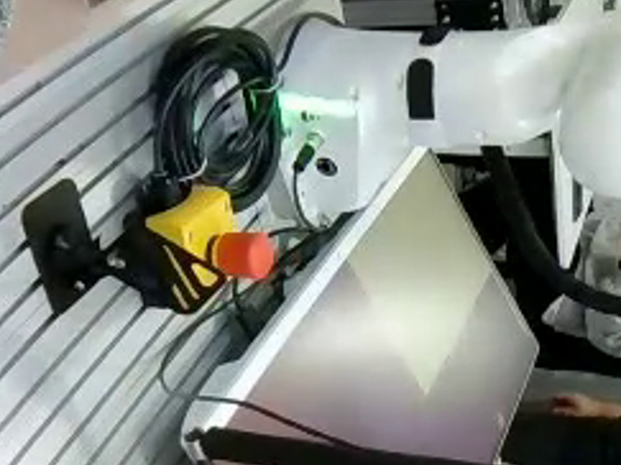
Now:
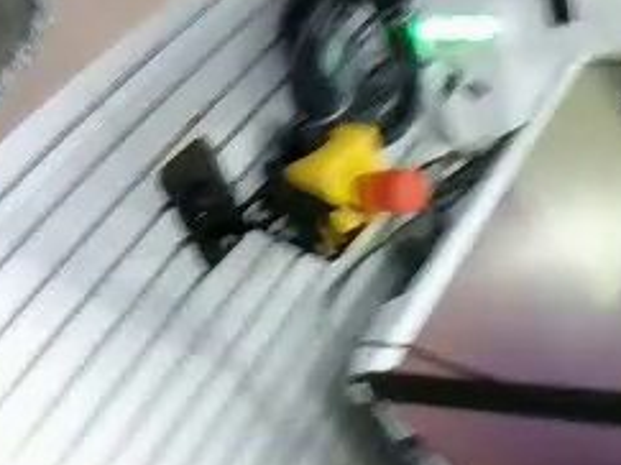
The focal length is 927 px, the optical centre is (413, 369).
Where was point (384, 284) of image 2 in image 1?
[219, 348]
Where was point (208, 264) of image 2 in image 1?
[59, 307]
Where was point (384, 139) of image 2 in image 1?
[234, 205]
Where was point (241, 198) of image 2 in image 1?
[102, 243]
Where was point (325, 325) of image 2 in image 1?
[159, 383]
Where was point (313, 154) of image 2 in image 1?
[174, 209]
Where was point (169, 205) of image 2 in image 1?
[27, 244]
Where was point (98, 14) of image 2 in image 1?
[17, 35]
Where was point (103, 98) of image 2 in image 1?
out of view
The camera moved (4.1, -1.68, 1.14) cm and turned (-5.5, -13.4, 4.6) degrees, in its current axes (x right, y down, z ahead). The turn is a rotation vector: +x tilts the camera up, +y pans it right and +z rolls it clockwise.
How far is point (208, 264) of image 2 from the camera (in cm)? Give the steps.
Same point in image 1: (59, 307)
Lens distortion: too large to triangulate
Depth by eye ≈ 65.7 cm
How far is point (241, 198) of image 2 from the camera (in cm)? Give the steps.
Same point in image 1: (102, 243)
Lens distortion: too large to triangulate
Depth by eye ≈ 68.5 cm
